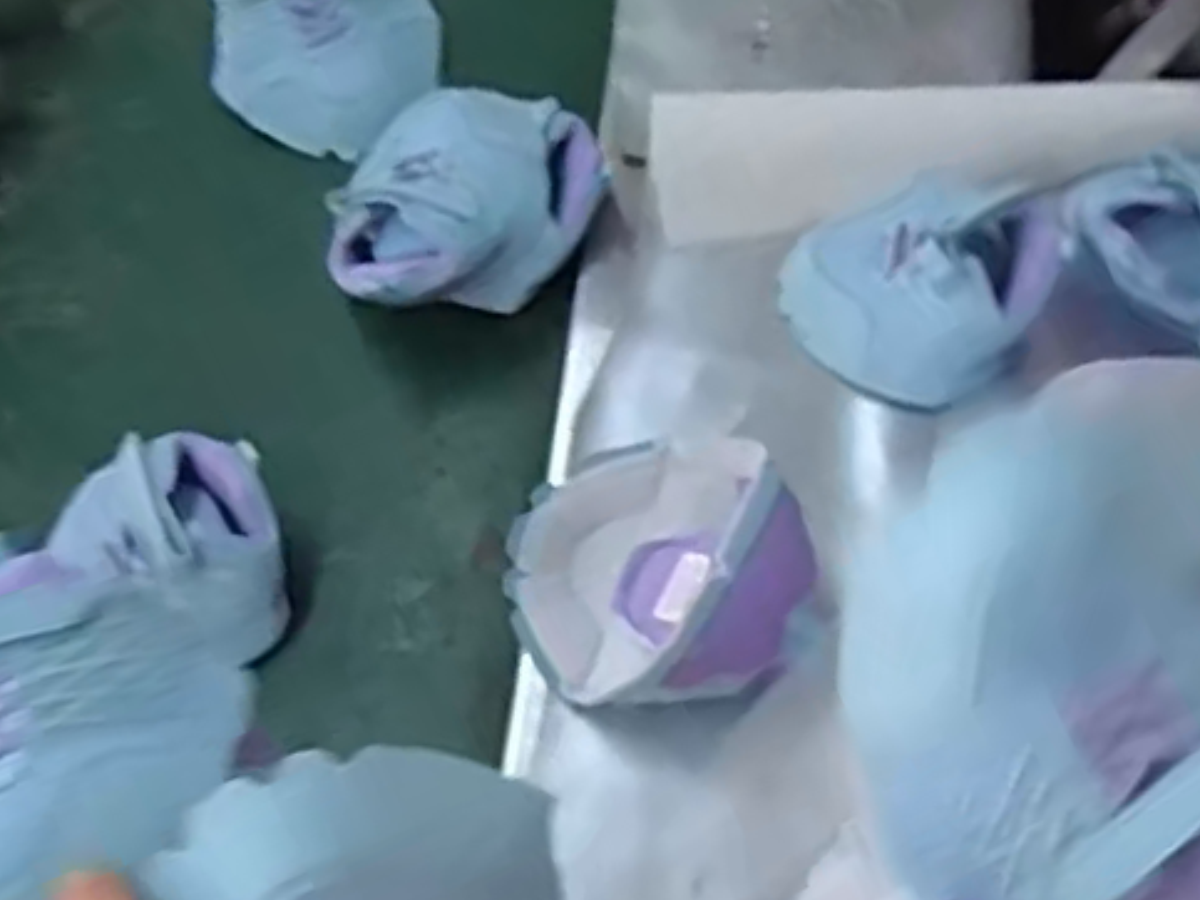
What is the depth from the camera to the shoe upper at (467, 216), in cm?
77.7
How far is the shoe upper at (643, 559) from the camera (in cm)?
65.7
